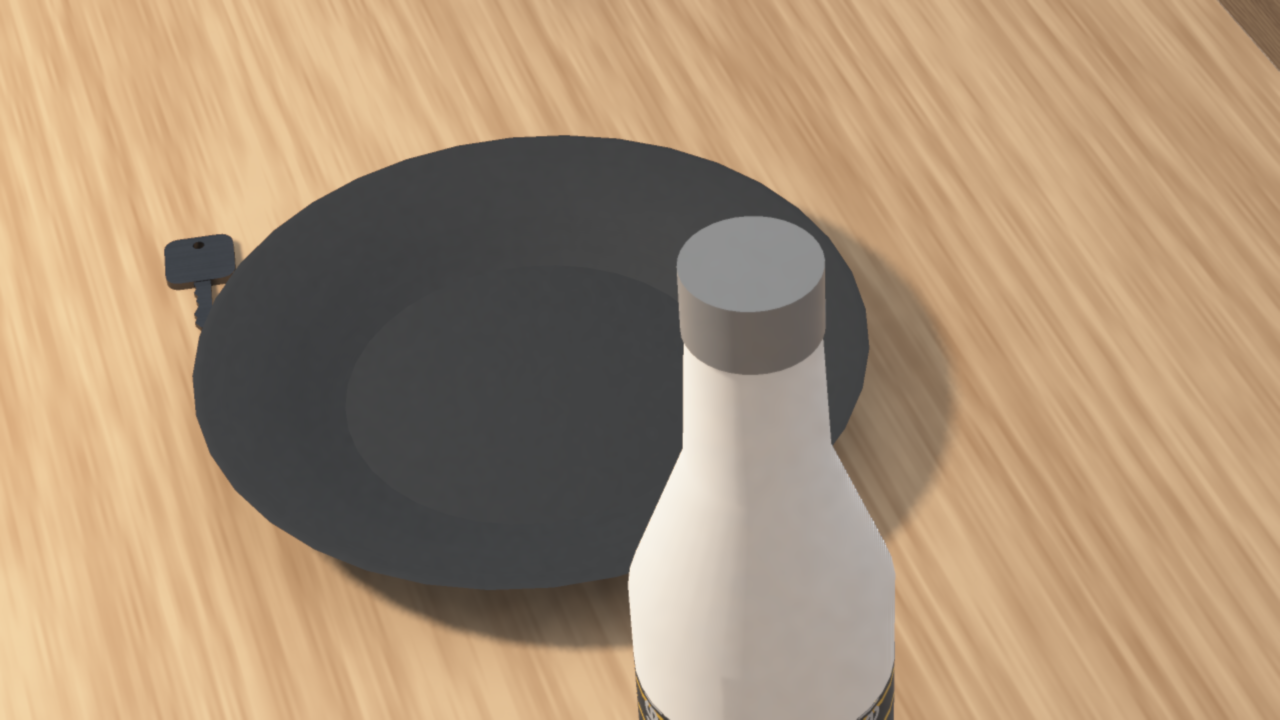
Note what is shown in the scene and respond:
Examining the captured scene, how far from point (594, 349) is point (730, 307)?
335 mm

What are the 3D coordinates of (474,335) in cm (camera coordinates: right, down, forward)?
(-5.3, -0.8, 90.0)

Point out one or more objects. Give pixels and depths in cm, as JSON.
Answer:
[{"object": "bottle", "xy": [759, 508], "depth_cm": 59.3}, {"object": "key", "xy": [200, 268], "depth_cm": 93.4}]

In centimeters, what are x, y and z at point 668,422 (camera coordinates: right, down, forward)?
(0.9, 1.9, 86.6)

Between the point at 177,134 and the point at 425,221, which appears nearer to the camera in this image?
the point at 425,221

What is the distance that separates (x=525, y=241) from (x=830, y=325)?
11.6cm

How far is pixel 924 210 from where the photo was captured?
0.941 metres

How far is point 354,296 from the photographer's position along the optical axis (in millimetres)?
910

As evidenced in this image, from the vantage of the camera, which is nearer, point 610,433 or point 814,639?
point 814,639

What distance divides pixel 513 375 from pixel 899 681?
0.563 feet

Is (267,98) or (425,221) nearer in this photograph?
(425,221)

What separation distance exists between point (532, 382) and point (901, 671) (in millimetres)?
163

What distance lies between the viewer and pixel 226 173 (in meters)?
0.977

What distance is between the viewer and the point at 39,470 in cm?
87.0

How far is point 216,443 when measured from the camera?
0.841m

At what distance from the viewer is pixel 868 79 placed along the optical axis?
997mm

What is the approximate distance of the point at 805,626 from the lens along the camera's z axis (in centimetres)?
60.5

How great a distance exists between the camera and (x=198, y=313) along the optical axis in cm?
91.8
